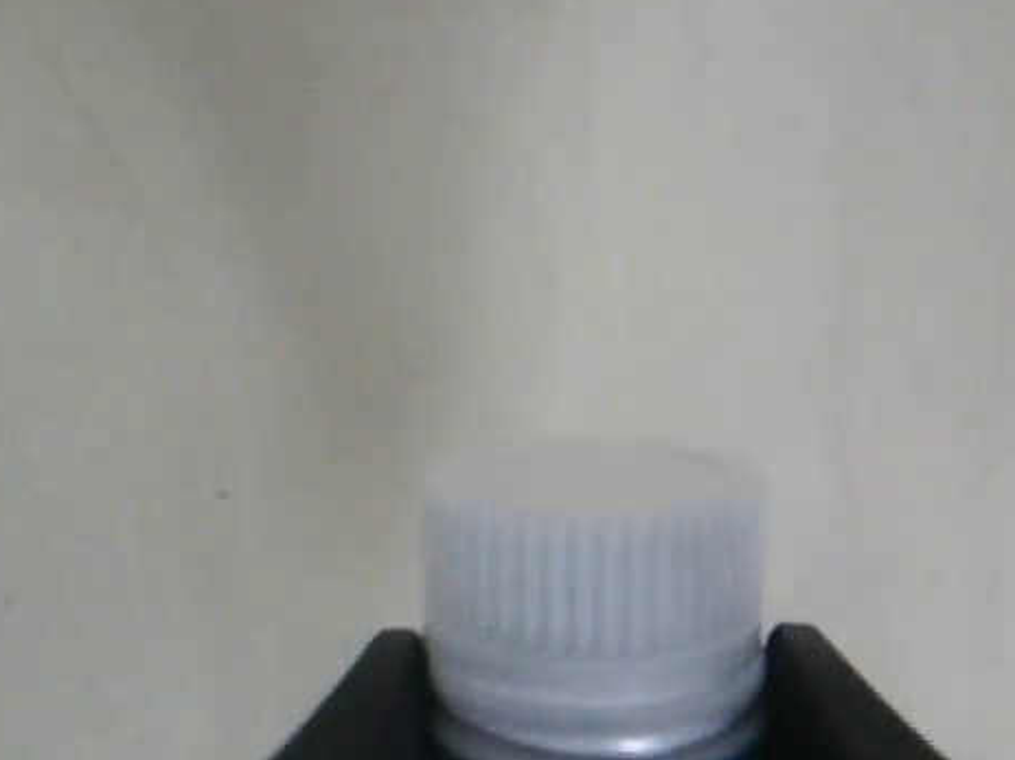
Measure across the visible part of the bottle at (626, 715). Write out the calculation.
Real size ≈ 3.1 cm
Edge pixels: (439, 715), (757, 715)
Apparent size = 757 − 439 = 318 px
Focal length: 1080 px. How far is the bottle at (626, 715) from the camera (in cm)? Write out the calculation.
Depth = focal length × real size / apparent size = 1080 × 3.1 / 318 = 10.5 cm
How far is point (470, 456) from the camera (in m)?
0.155
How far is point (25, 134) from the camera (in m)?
0.121
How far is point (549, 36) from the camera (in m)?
0.151
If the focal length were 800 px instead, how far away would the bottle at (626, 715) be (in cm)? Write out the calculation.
Depth = focal length × real size / apparent size = 800 × 3.1 / 318 = 7.8 cm
